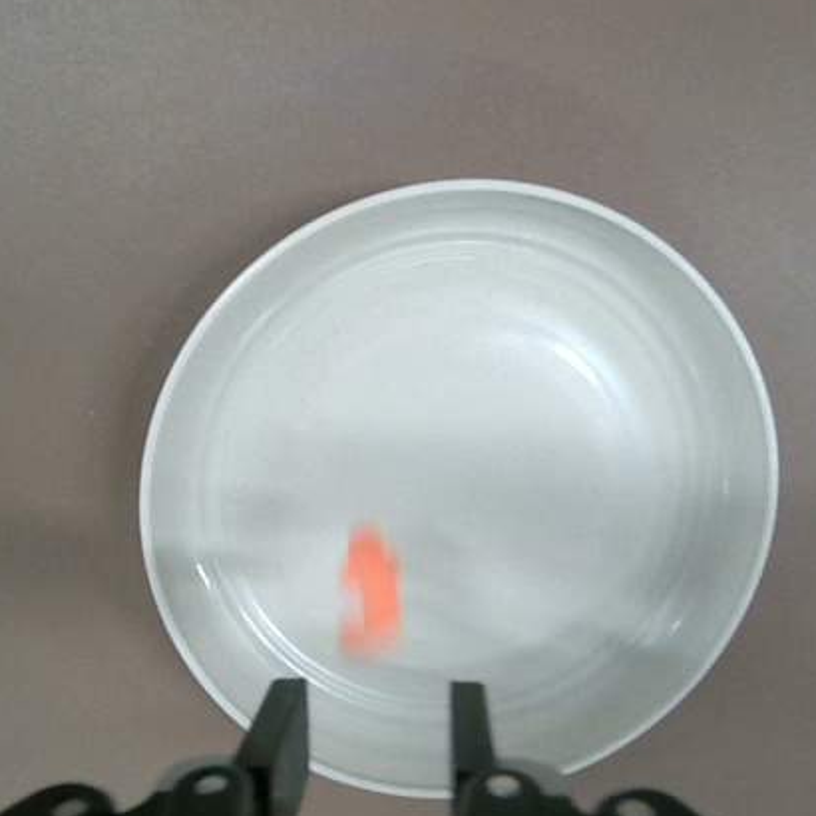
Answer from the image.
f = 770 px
**Question:** Teleop here, how wide is the orange letter so I can set the jaws in cm?
**Answer:** 1.9 cm

**Question:** camera to the orange letter distance pls
Report lengths in cm.
**Answer:** 26.0 cm

**Question:** Quick one: depth of the beige plate in cm?
**Answer:** 25.5 cm

